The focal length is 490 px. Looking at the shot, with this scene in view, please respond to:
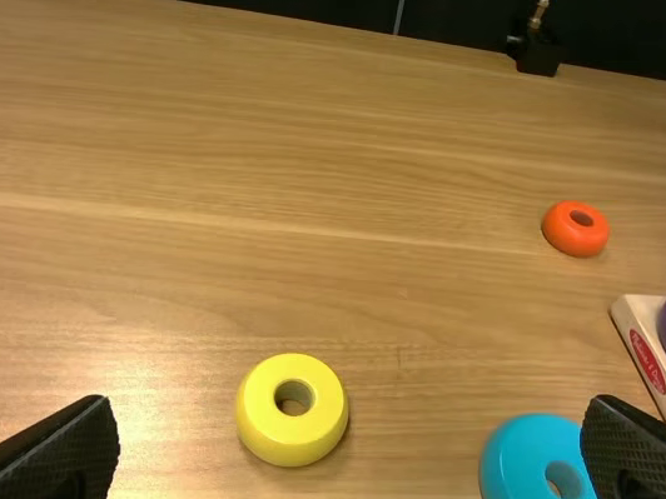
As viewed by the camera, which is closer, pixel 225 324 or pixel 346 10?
pixel 225 324

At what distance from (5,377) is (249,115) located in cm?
25.6

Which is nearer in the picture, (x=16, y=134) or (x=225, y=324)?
(x=225, y=324)

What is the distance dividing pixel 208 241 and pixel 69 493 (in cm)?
22.7

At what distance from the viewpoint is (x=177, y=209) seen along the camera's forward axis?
0.304m

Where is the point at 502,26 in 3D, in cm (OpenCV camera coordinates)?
(20.9, -27.5, 60.2)

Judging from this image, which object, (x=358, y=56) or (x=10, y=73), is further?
(x=358, y=56)

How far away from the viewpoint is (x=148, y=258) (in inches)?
10.72

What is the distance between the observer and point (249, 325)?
0.251 meters

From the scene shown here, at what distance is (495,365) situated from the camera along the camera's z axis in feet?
0.839

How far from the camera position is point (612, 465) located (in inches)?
2.80

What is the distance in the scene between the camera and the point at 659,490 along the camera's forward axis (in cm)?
6.1

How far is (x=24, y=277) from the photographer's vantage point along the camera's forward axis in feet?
0.821

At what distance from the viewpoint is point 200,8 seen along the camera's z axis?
0.539 metres

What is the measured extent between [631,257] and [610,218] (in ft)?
0.141

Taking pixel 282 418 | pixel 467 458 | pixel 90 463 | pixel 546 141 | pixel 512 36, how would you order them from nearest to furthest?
pixel 90 463 < pixel 282 418 < pixel 467 458 < pixel 546 141 < pixel 512 36

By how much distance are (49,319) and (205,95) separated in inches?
9.33

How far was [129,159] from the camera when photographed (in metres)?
0.331

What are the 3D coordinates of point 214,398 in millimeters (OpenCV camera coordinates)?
(-53, 67, 219)

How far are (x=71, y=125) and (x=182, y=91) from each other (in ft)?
0.305

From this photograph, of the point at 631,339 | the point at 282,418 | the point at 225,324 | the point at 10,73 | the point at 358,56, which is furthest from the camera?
the point at 358,56

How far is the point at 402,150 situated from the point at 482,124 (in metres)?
0.104

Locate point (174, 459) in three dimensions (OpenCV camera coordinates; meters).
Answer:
(-0.064, 0.086, 0.198)
